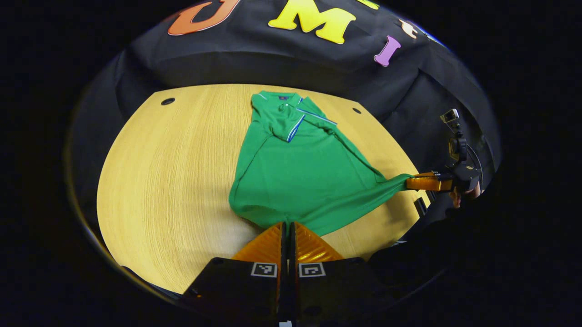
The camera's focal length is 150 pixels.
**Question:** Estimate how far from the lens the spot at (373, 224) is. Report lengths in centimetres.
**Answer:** approximately 24.9cm

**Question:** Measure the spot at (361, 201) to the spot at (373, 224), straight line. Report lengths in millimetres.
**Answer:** approximately 79mm

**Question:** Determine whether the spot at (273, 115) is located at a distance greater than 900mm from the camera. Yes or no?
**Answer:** no

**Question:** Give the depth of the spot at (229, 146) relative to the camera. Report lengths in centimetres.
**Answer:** approximately 28.0cm

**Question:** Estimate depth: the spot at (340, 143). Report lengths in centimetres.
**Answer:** approximately 37.5cm

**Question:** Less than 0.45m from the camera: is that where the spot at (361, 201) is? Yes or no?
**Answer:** yes

